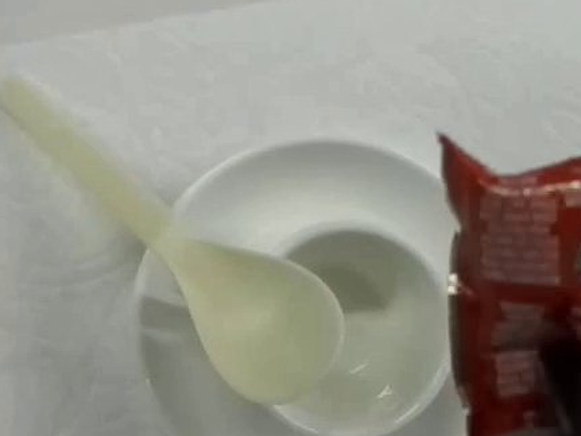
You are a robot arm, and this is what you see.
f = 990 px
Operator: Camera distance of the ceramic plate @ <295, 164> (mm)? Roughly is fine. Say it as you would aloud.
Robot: three hundred seventeen millimetres
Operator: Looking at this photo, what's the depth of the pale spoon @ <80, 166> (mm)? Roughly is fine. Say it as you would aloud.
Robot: three hundred twenty-three millimetres
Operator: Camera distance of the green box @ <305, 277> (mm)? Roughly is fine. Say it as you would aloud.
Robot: green box not found
